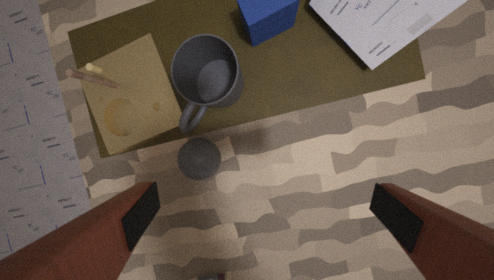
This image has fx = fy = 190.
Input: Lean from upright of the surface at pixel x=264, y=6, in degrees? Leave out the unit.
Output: 90
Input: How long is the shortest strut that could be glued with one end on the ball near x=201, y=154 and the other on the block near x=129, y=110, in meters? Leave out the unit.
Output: 0.025
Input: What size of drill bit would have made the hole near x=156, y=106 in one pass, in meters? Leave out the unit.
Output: 0.012
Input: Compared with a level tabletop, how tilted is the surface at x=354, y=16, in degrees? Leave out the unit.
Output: 55
